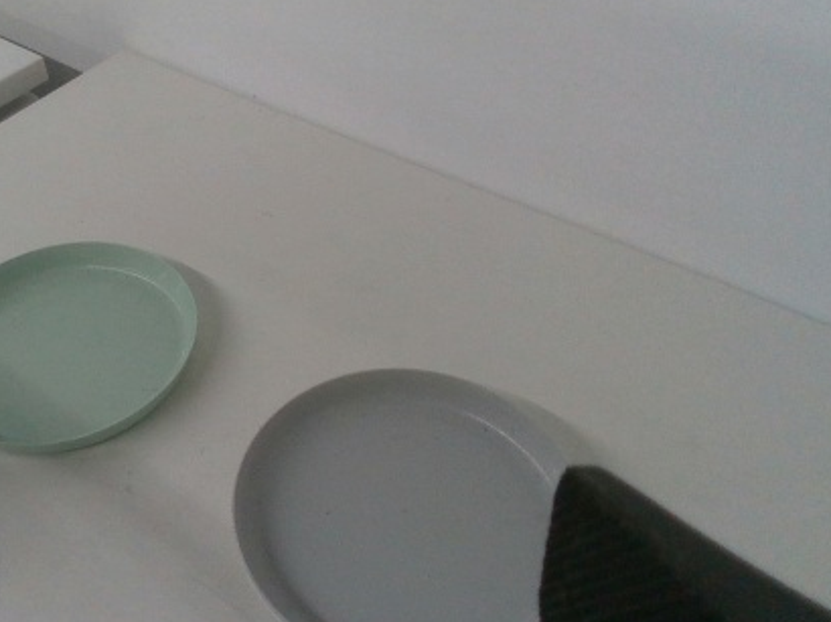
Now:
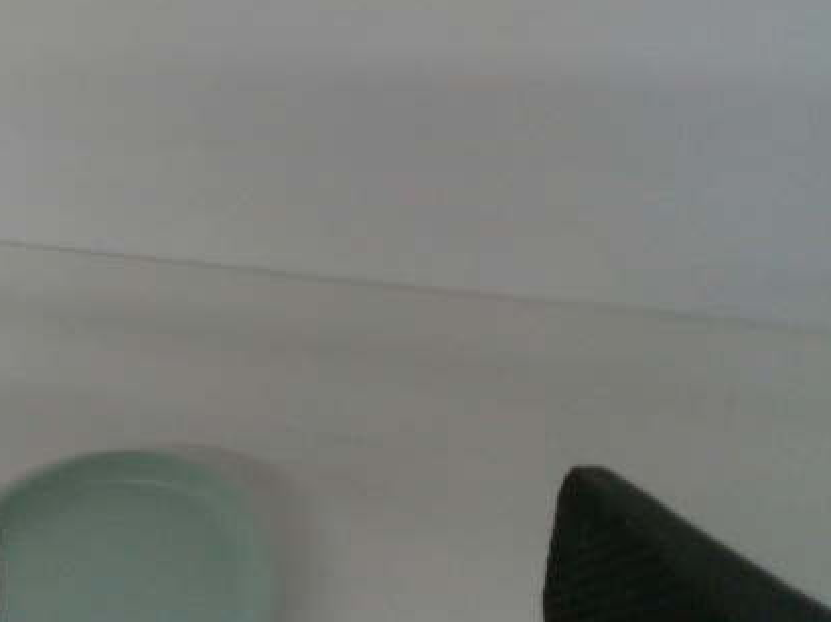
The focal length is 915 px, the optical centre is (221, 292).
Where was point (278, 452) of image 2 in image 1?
[625, 440]
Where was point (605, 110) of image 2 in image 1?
out of view
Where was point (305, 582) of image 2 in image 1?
hidden
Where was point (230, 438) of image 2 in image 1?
[575, 408]
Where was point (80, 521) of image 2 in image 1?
[403, 432]
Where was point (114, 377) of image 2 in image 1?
[467, 310]
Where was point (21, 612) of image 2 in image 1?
[330, 493]
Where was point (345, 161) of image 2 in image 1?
[807, 161]
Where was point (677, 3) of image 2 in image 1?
out of view
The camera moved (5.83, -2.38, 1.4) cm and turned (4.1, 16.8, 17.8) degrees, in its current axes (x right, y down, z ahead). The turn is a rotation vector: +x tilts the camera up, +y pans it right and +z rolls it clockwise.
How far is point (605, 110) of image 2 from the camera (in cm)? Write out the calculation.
In image 1: out of view, so can't triangulate
Depth by eye ≈ 51.5 cm
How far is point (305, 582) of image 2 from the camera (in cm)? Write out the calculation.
In image 1: hidden, so can't triangulate
Depth by eye ≈ 49.4 cm
